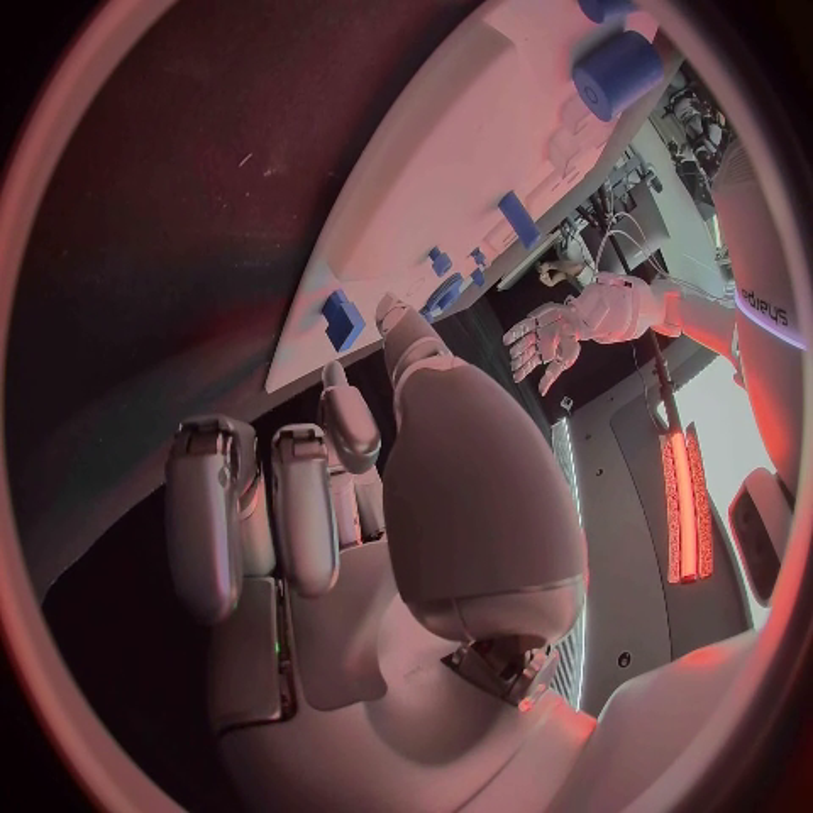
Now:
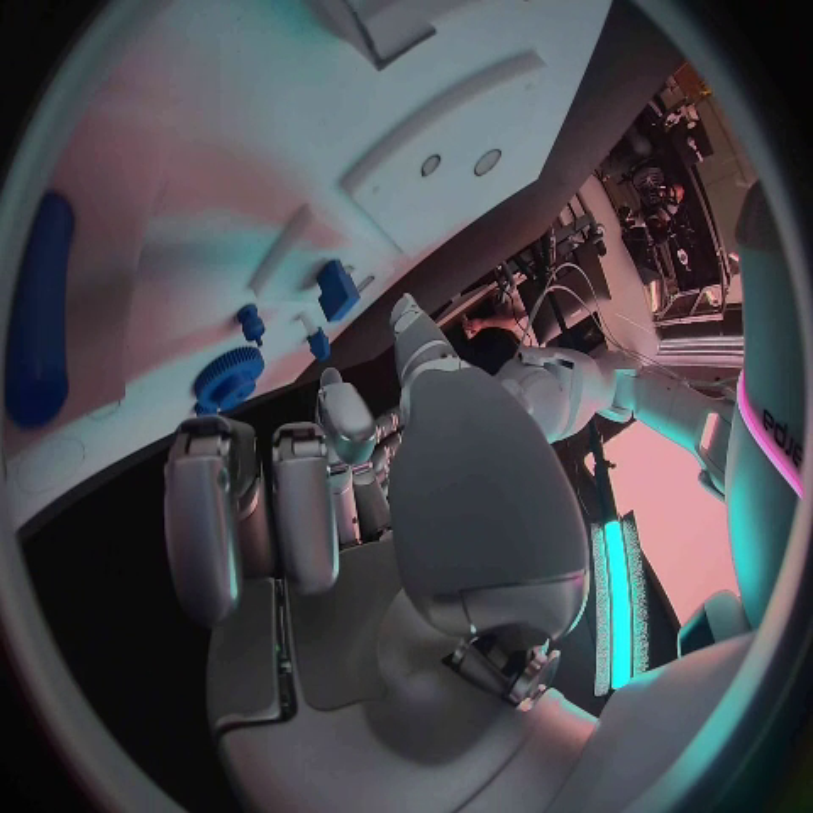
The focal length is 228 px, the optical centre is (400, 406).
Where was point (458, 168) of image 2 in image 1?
[563, 184]
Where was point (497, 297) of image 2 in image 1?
[561, 244]
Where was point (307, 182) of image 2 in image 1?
[521, 197]
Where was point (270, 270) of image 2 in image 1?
[498, 230]
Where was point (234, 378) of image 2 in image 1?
[454, 288]
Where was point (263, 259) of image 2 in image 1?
[495, 225]
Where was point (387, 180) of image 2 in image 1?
[542, 195]
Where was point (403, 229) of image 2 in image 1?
[536, 211]
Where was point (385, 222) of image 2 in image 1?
[533, 210]
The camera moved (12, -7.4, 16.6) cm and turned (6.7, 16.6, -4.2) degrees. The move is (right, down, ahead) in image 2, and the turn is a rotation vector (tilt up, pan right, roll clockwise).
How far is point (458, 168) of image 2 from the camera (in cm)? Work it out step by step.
Match in image 1: (563, 184)
Lens distortion: too large to triangulate
Estimated depth ~ 10.4 cm
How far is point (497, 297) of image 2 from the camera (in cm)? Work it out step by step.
Match in image 1: (561, 244)
Lens distortion: too large to triangulate
Estimated depth ~ 144.7 cm
